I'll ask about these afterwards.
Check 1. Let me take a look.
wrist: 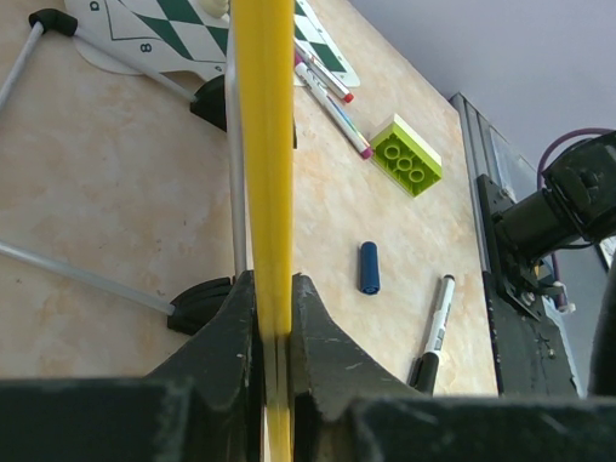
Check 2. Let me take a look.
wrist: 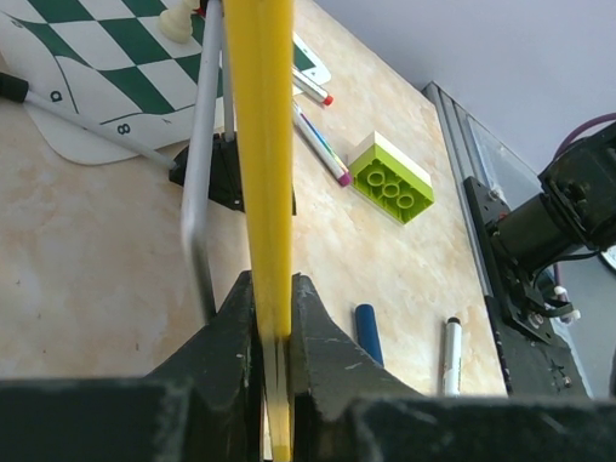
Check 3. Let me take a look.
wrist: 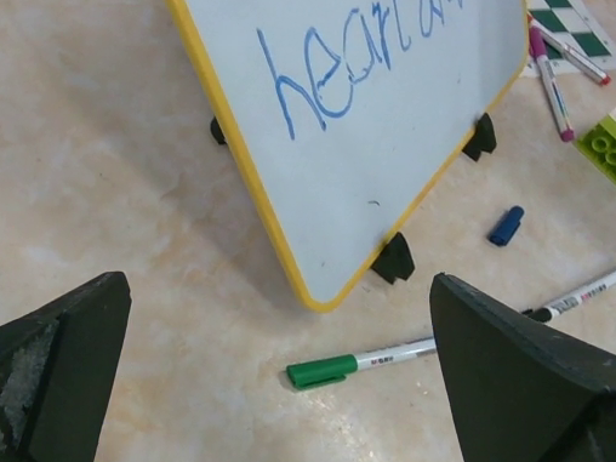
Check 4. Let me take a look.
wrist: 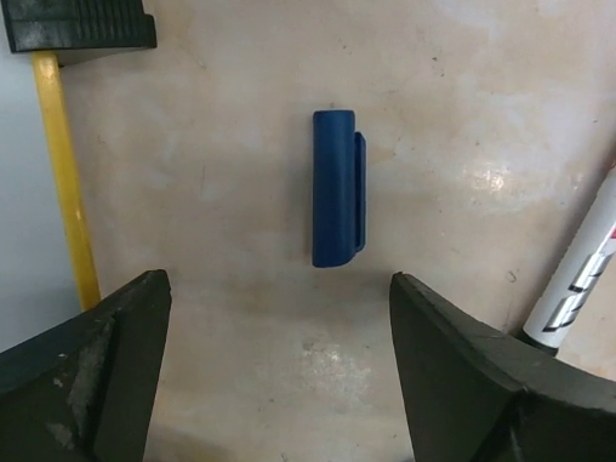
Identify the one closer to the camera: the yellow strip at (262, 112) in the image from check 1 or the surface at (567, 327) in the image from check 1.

The yellow strip at (262, 112) in the image from check 1

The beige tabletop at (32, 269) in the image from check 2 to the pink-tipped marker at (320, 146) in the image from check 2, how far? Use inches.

9.8 inches

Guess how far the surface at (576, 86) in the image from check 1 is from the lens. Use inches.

30.7 inches

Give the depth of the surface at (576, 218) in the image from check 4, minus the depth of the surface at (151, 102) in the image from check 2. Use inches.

-5.7 inches

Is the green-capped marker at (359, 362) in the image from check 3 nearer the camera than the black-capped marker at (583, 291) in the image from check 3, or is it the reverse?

The green-capped marker

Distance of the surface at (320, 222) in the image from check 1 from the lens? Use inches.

14.1 inches

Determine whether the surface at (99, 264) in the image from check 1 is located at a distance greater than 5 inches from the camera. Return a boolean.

True

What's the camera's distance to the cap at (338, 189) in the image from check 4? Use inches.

5.5 inches

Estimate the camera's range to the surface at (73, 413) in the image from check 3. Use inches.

4.3 inches

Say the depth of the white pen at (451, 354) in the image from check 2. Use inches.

13.7 inches

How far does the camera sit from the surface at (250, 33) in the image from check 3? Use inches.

9.1 inches

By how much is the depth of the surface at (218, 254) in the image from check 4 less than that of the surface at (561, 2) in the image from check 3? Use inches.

17.8 inches

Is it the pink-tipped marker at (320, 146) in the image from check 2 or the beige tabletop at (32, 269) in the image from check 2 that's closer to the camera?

The beige tabletop

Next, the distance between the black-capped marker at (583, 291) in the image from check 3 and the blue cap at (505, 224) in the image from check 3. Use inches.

2.8 inches

